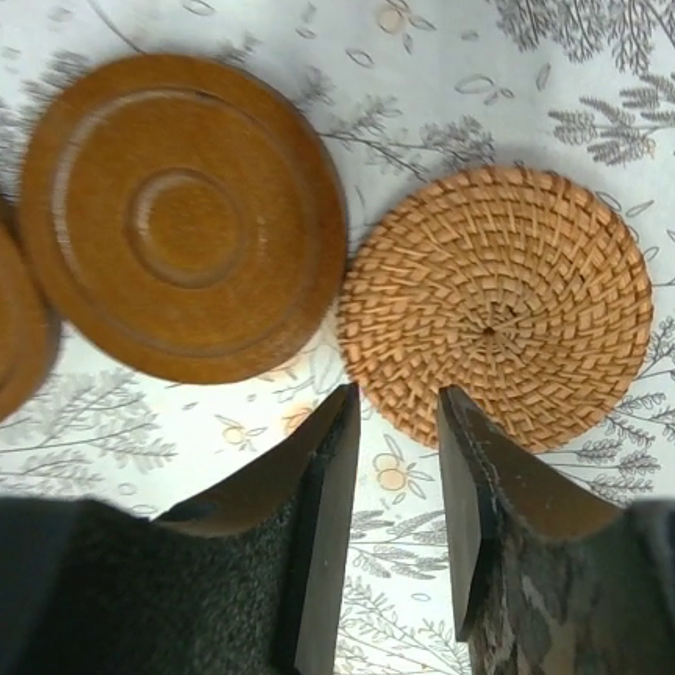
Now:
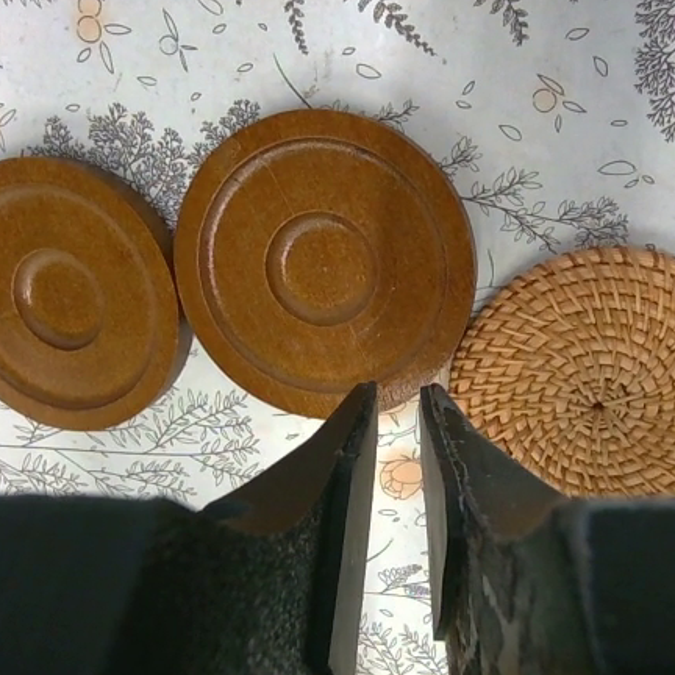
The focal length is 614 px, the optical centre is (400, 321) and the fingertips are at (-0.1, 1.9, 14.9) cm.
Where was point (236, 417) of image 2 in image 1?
[128, 396]
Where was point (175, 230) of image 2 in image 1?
[19, 206]
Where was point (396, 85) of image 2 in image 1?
[231, 19]
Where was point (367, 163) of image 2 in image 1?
[213, 108]
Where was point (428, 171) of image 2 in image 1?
[278, 110]
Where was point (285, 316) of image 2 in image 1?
[156, 284]
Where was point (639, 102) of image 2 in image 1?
[488, 11]
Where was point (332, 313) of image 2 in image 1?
[204, 274]
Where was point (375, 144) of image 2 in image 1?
[218, 87]
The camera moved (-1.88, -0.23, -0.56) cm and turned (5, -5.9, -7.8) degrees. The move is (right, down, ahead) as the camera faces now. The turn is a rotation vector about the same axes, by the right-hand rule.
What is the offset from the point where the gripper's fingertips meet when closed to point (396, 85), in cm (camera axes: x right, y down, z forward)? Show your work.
Same point in image 1: (231, 19)
Lens distortion: small
Corrected for the turn = (231, 19) rotated by (-5, 5.9, 7.8) degrees = (339, 73)
Disparity in x = 339 − 396 = -57 px
Pixels from centre = 339 − 400 = -61 px
Depth = (focal length × move right − pixels from centre × move ahead) / disparity = (614 × (-1.88) − (-61) × (-0.56)) / (-57) = (-1154.32 − 34.16) / (-57) = -1188.48 / (-57) = 20.9 cm
Right of the camera = (x − centre x) × depth / focal length = (396 − 400) × 20.9 / 614 = -0.1 cm
Down from the camera = (y − centre y) × depth / focal length = (85 − 321) × 20.9 / 614 = -8.0 cm
Offset = (right, down, depth) − fingertips = (-0.1, -8.0, 20.9) − (-0.1, 1.9, 14.9) = (0.0, -9.9, 6.0) cm
Between the fingers? no
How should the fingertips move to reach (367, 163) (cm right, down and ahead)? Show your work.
Same point in image 1: (213, 108)
Lens distortion: small
Corrected for the turn = (213, 108) rotated by (-5, 5.9, 7.8) degrees = (309, 153)
Disparity in x = 309 − 367 = -58 px
Pixels from centre = 309 − 400 = -91 px
Depth = (focal length × move right − pixels from centre × move ahead) / disparity = (614 × (-1.88) − (-91) × (-0.56)) / (-58) = (-1154.32 − 50.96) / (-58) = -1205.28 / (-58) = 20.8 cm
Right of the camera = (x − centre x) × depth / focal length = (367 − 400) × 20.8 / 614 = -1.1 cm
Down from the camera = (y − centre y) × depth / focal length = (163 − 321) × 20.8 / 614 = -5.4 cm
Offset = (right, down, depth) − fingertips = (-1.1, -5.4, 20.8) − (-0.1, 1.9, 14.9) = (-1.0, -7.3, 5.9) cm
Between the fingers? no
